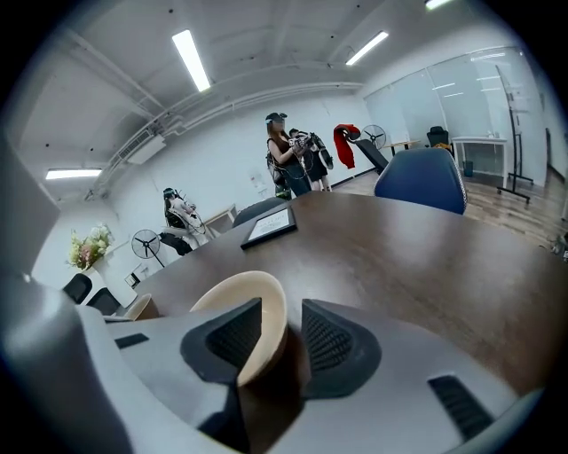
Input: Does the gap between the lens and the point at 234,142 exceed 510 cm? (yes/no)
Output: no
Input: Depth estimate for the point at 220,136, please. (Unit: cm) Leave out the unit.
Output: 252.5
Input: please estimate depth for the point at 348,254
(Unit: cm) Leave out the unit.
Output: 17.6
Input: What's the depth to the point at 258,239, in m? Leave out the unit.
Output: 0.328
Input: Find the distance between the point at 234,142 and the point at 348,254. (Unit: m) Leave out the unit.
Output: 3.465
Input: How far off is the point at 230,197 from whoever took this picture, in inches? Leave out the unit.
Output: 116.8
